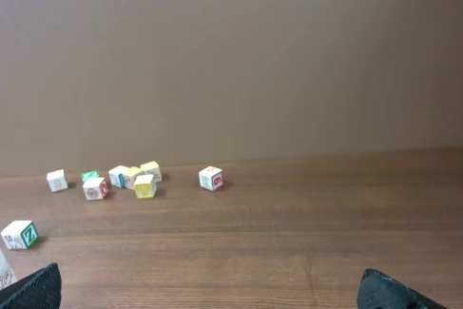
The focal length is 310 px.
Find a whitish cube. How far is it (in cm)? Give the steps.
Location: (95, 188)
Edges: (84, 189), (107, 187)
Size in the image = √((107 - 84)² + (189 - 187)²) = 23 px
Physical size ≈ 4.0 cm
Depth = focal length · physical size / size in the image = 310 · 4.0 / 23 = 53.9 cm
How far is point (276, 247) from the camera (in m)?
0.385
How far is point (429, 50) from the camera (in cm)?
53.1
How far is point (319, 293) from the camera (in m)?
0.316
